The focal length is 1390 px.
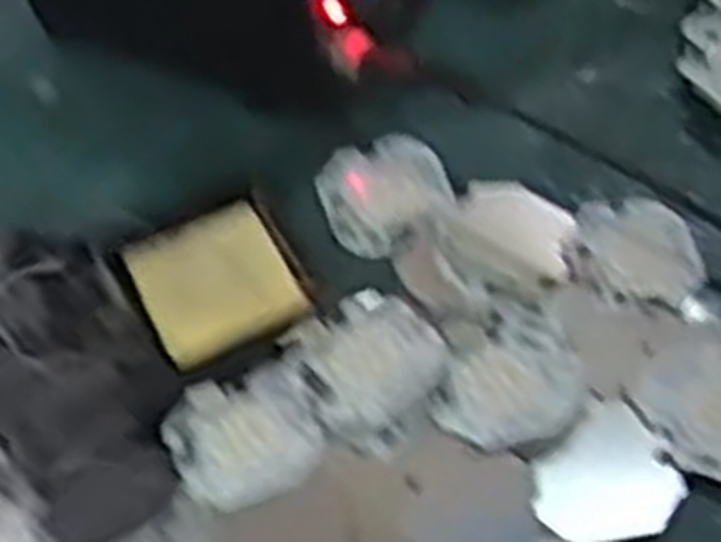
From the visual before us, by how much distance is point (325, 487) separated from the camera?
0.449 m

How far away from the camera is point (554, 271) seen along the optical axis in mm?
502

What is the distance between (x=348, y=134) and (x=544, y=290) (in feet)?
0.365

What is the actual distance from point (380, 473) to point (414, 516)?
0.058 feet

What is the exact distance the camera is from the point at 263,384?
47.8 centimetres

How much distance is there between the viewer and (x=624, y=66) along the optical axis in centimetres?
55.5

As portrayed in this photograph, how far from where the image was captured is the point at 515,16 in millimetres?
585

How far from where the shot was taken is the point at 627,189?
20.36 inches

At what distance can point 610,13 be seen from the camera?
1.882ft

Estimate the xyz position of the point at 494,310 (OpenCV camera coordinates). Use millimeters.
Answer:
(47, 14, 491)

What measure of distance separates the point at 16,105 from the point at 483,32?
0.194 metres

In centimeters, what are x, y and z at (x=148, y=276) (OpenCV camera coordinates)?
(-7.5, 0.1, 50.4)

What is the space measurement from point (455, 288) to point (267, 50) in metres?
0.121

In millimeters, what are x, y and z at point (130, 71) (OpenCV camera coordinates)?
(-93, -81, 568)

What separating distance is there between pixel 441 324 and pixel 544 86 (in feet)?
0.423

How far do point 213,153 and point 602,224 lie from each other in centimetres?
15.2

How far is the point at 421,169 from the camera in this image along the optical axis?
0.533 metres

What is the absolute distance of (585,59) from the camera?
0.565m
